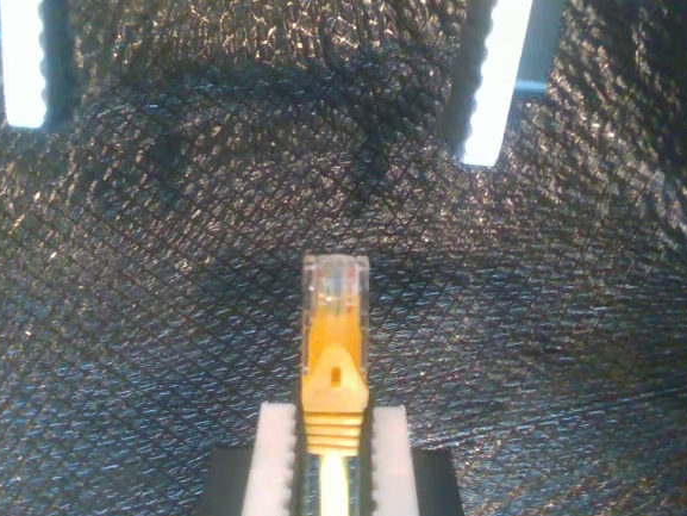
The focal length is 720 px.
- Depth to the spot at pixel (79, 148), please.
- around 40.5 cm
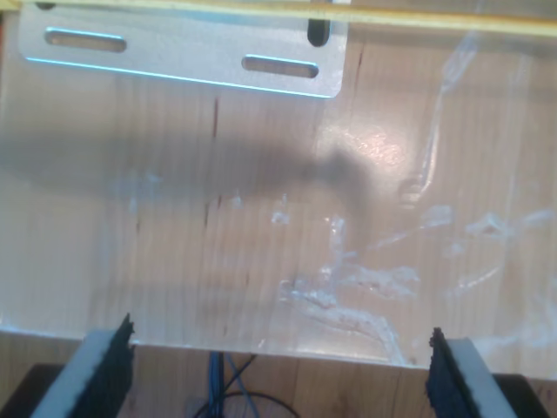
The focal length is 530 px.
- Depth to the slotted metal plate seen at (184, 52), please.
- around 20.7 cm
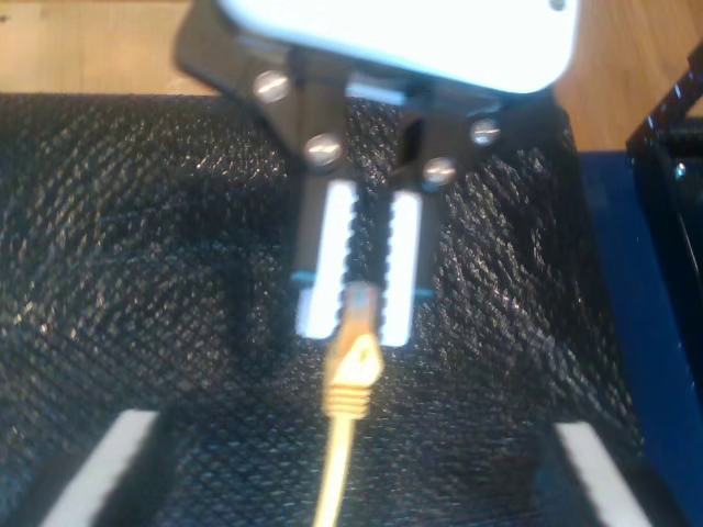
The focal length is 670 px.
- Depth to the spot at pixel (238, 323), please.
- around 47.3 cm
